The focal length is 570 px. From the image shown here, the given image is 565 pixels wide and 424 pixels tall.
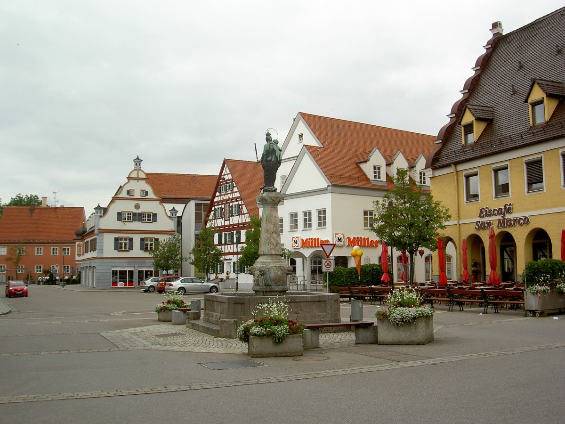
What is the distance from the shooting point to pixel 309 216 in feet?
141

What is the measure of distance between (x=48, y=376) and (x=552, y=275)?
639 inches

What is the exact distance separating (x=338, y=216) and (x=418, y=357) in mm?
30079

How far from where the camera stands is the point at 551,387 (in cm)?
781

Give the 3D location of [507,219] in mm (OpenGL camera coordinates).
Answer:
(10862, -375, -27359)

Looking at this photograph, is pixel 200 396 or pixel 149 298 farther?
pixel 149 298

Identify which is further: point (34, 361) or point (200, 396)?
point (34, 361)

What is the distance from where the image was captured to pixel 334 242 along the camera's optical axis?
131ft

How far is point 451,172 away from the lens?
3077 centimetres

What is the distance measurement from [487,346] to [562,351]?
1.51 metres

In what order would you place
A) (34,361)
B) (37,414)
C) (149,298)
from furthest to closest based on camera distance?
(149,298)
(34,361)
(37,414)

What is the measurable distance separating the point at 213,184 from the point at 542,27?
54.3m

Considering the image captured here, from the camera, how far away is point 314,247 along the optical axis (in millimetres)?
41906

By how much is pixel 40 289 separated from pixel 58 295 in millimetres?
18448

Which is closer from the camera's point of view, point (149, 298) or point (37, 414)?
point (37, 414)

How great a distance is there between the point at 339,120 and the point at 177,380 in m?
41.5

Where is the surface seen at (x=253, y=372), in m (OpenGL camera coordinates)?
(-0.50, -2.76, -9.78)

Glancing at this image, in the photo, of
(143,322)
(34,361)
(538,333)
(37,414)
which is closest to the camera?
(37,414)

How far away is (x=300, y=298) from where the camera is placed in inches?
582

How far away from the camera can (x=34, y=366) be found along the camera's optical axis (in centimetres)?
1077

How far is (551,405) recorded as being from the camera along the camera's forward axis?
6770 millimetres

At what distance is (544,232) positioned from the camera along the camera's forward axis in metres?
26.8

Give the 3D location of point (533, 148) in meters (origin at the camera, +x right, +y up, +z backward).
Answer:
(11.56, 2.94, -26.11)
